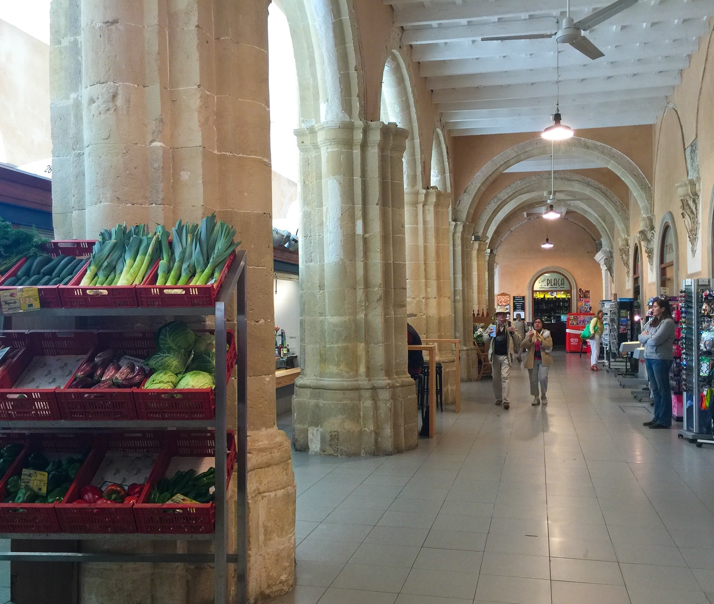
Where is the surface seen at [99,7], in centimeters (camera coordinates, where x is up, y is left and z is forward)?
(142, 124, 338)

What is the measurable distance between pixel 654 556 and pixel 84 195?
147 inches

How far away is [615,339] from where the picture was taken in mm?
16308

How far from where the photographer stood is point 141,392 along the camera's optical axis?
2655 mm

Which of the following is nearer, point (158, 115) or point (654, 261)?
point (158, 115)

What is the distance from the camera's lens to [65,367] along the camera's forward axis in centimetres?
301

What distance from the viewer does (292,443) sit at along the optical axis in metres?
7.48

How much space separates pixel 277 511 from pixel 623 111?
41.4 feet

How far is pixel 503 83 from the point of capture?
39.0 ft

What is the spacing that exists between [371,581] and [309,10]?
5.51m

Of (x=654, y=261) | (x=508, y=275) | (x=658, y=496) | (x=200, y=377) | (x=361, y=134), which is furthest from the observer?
(x=508, y=275)

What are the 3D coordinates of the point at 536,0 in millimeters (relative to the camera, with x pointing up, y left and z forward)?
(3751, -2237, 8765)

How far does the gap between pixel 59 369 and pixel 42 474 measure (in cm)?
43

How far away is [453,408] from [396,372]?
3465mm

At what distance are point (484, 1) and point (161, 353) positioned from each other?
301 inches

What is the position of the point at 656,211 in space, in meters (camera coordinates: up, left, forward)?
(1.84, -6.08, 14.26)

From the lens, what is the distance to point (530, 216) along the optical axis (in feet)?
94.0

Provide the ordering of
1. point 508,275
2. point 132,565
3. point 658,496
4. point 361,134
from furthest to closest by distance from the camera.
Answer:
point 508,275 → point 361,134 → point 658,496 → point 132,565

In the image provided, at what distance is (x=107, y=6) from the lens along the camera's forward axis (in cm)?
338

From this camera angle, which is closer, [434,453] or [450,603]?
[450,603]

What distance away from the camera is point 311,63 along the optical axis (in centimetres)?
726

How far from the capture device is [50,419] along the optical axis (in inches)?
107
